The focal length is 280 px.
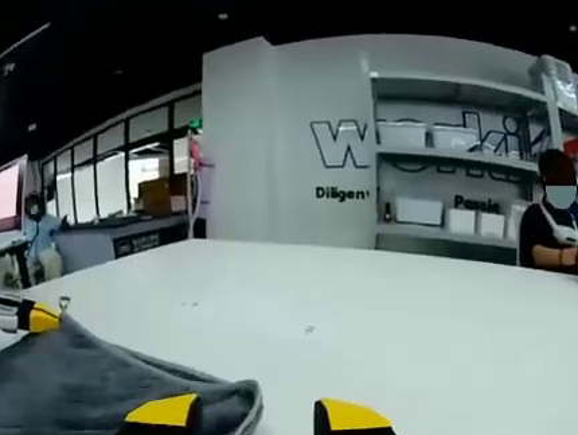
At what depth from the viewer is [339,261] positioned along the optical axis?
757 millimetres

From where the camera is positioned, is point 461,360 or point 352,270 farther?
point 352,270

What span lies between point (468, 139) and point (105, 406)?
8.082ft

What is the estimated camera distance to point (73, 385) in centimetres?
17.9

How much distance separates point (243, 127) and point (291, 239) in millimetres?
1189

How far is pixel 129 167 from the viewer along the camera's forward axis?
155.53 inches

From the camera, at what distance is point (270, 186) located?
269.4cm

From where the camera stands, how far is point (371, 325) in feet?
1.251

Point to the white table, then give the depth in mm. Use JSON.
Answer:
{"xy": [450, 350], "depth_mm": 295}

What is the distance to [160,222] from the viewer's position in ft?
7.981

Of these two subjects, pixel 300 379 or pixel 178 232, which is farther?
pixel 178 232

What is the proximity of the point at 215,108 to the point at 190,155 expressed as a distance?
22.75 inches

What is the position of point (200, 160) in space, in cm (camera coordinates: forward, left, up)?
(260.4, 81.9, 56.1)

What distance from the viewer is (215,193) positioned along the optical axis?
2.772m

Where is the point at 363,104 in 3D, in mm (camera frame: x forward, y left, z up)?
(2438, -702, 1060)

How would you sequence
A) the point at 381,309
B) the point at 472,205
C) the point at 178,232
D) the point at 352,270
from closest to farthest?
the point at 381,309 < the point at 352,270 < the point at 472,205 < the point at 178,232

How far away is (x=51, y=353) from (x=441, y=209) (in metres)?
2.357

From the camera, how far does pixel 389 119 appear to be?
237.5 centimetres
